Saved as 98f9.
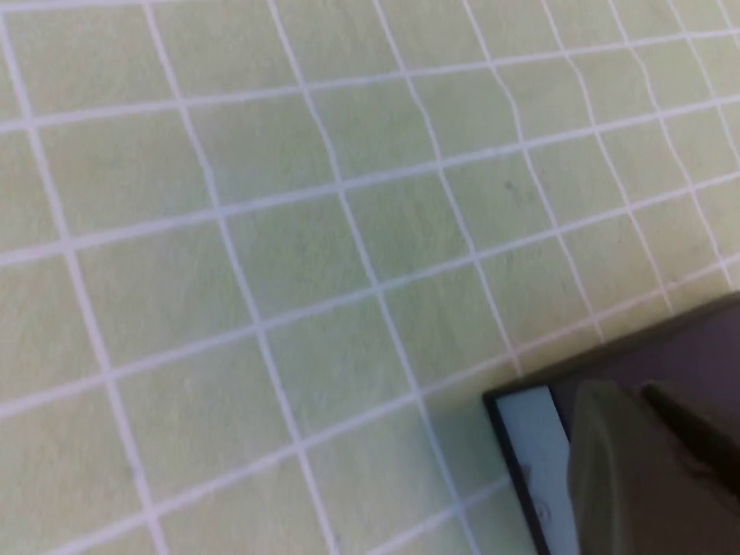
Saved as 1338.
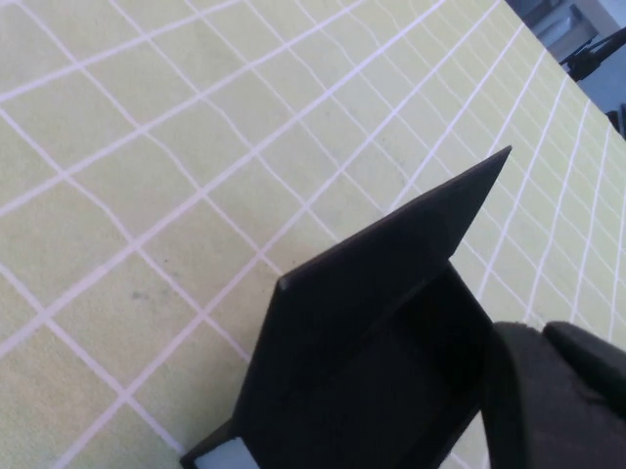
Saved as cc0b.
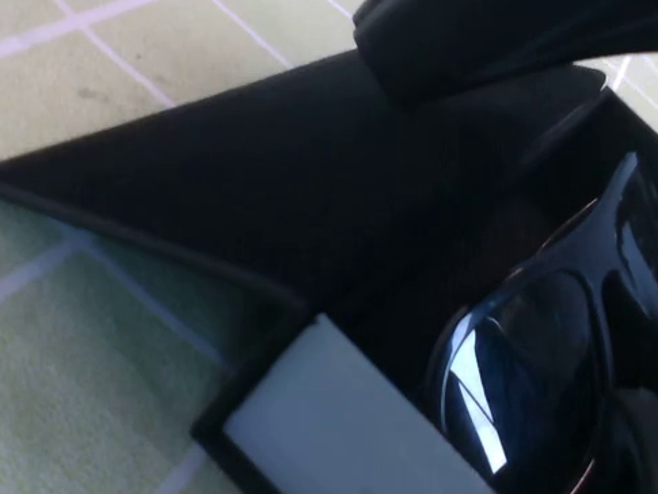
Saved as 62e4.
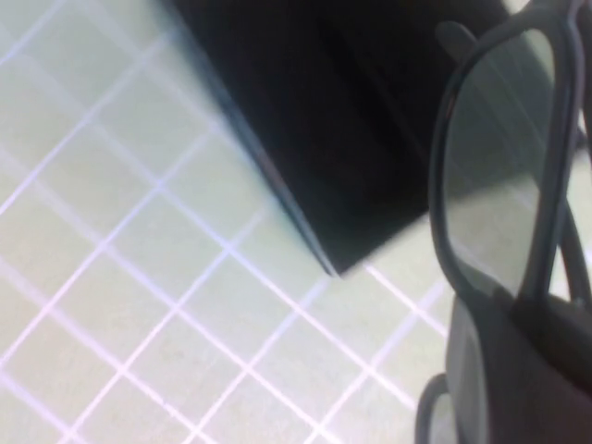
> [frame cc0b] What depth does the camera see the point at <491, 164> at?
181 millimetres.
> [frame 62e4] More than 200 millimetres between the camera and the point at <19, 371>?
Yes.
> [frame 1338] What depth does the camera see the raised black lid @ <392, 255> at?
220 millimetres.
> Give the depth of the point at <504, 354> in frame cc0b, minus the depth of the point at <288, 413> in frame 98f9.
-86 millimetres.
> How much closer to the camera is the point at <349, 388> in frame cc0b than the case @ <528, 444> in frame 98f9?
133 millimetres.
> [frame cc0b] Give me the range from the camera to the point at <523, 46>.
176 millimetres.
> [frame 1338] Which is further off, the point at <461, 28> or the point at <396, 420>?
The point at <461, 28>.
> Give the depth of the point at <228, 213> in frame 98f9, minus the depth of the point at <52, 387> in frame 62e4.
-43 millimetres.
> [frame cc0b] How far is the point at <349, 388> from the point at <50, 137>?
79 millimetres.
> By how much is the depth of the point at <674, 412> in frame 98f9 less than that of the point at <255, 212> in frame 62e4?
184 millimetres.
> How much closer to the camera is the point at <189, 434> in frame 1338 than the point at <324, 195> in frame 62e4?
36 millimetres.
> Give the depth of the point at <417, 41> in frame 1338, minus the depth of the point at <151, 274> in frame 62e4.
205 millimetres.
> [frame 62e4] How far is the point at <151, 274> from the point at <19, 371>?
80 millimetres.
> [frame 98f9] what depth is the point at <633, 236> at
320 millimetres.
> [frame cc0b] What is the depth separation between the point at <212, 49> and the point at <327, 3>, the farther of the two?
49 millimetres.
